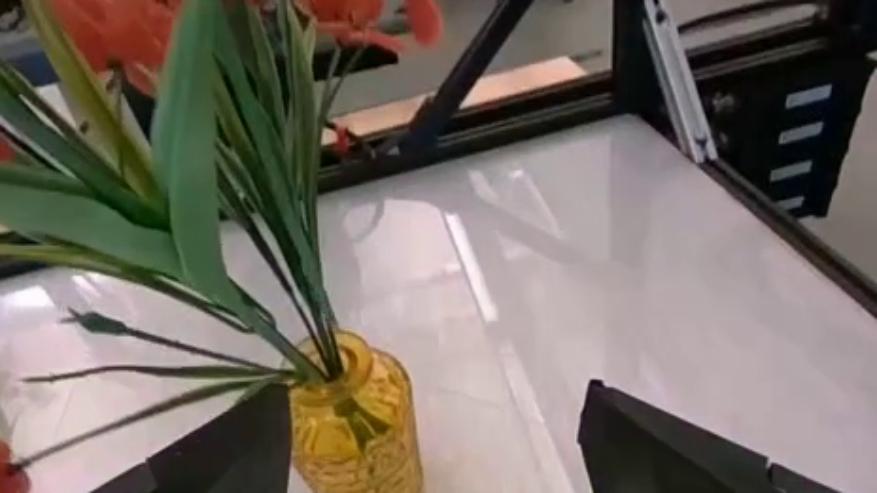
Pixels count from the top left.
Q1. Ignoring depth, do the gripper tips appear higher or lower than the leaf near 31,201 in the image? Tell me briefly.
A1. The gripper tips are lower in the image.

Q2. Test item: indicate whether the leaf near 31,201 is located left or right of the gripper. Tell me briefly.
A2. I'd say left.

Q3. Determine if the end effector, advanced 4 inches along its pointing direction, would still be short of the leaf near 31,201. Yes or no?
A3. No

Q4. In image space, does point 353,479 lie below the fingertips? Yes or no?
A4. Yes.

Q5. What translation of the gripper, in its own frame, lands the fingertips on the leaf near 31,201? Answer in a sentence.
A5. You'd move 3.7 inches to the left, 1.1 inches up and 1.9 inches forward.

